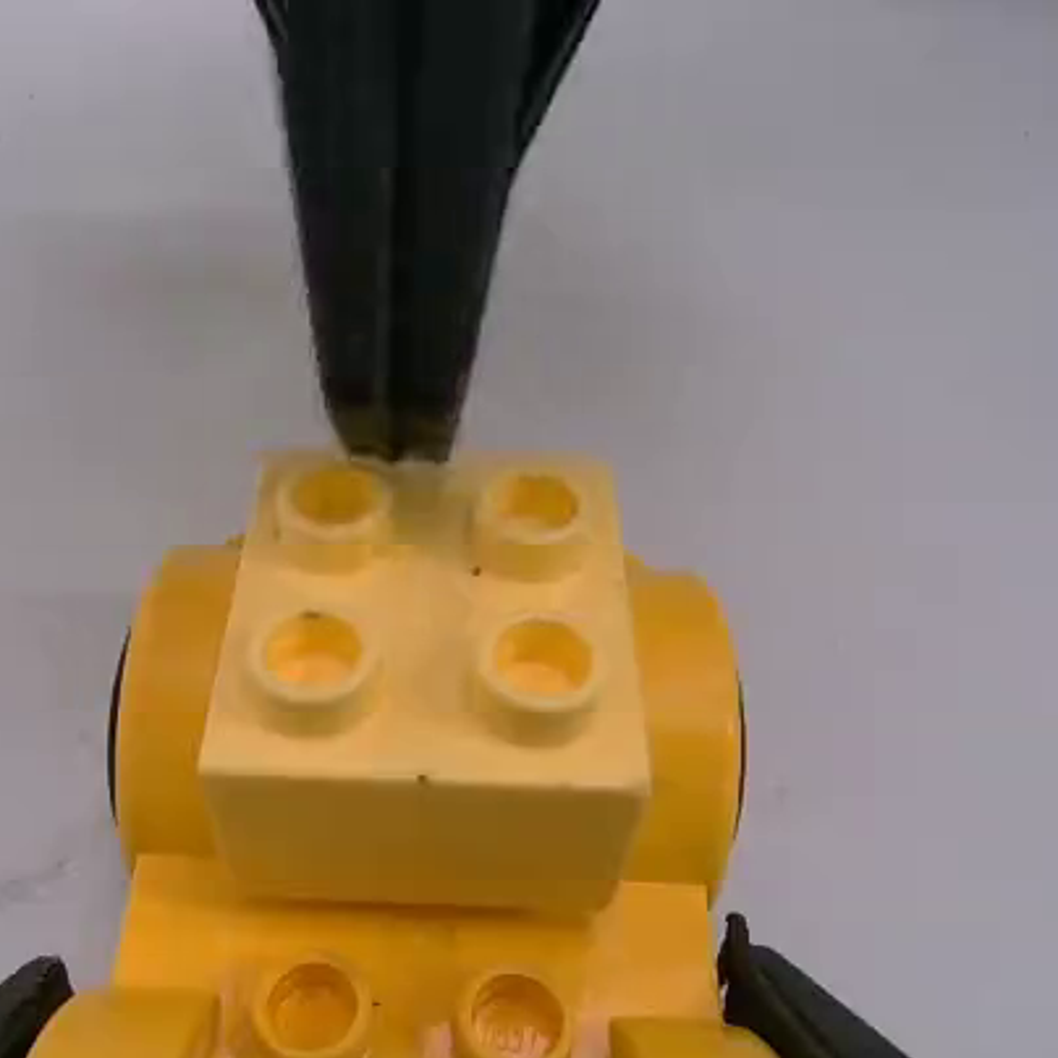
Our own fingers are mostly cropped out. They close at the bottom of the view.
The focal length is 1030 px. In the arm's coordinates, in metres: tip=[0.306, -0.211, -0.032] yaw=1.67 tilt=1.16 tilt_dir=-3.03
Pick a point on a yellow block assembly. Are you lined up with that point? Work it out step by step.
Yellow block assembly: at (422, 847)
Spot straight below the gripper: (399, 1009)
Offset right in the image: about 0.003 m
Offset up in the image: about 0.003 m
Image right, in the arm's axes = (cos(yaw), sin(yaw)) = (cos(1.67), sin(1.67)) = (-0.099, 0.995)
Image up, in the arm's axes = (-sin(yaw), cos(yaw)) = (-0.995, -0.099)
Move = offset right * image right + offset up * image up = 0.003 * (-0.099, 0.995) + 0.003 * (-0.995, -0.099) = (-0.003, 0.003) m
Goal = tip + move = (0.306, -0.211) + (-0.003, 0.003) = (0.303, -0.208) m
Distance to move = sqrt((-0.003)^2 + 0.003^2) = 0.004 m
Lined up (within 0.02 m)? 0.004 < 0.02, so yes
